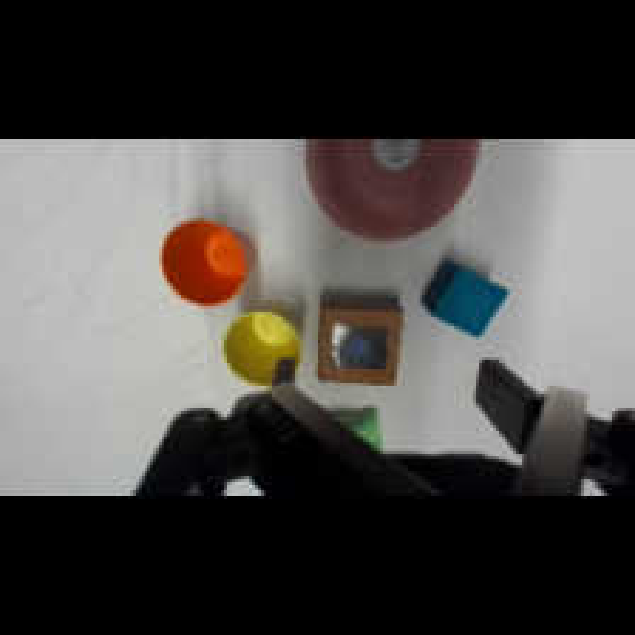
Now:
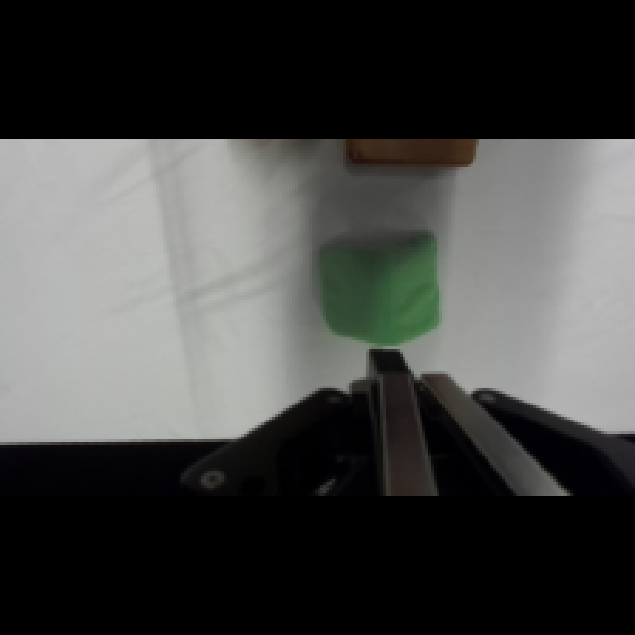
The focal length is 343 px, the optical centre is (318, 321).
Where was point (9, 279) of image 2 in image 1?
[94, 423]
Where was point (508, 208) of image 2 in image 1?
[422, 393]
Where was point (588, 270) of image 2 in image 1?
[478, 431]
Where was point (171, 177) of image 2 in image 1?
[205, 369]
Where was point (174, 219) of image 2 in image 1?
[205, 393]
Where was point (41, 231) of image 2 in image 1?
[118, 396]
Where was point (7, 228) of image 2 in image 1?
[96, 394]
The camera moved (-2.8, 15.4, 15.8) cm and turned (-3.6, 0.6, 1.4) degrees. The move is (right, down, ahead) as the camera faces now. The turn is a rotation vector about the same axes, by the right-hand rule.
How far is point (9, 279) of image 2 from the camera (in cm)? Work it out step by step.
In image 1: (94, 423)
Lens distortion: small
Without the rotation = (94, 423) rotated by (3.6, -0.6, -1.4) degrees = (95, 406)
Parallax in y = 406 − 279 = 127 px
Pixels from centre = 406 − 321 = 85 px
Depth = (focal length × move down − pixels from centre × move ahead) ÷ parallax = (343 × 15.4 − 85 × 15.8) ÷ 127 = (5282.2 − 1343) ÷ 127 = 3939.2 ÷ 127 = 31.0 cm
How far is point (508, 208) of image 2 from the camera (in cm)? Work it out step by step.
In image 1: (422, 393)
Lens distortion: small
Without the rotation = (422, 393) rotated by (3.6, -0.6, -1.4) degrees = (418, 368)
Parallax in y = 368 − 208 = 160 px
Pixels from centre = 368 − 321 = 47 px
Depth = (focal length × move down − pixels from centre × move ahead) ÷ parallax = (343 × 15.4 − 47 × 15.8) ÷ 160 = (5282.2 − 742.6) ÷ 160 = 4539.6 ÷ 160 = 28.4 cm
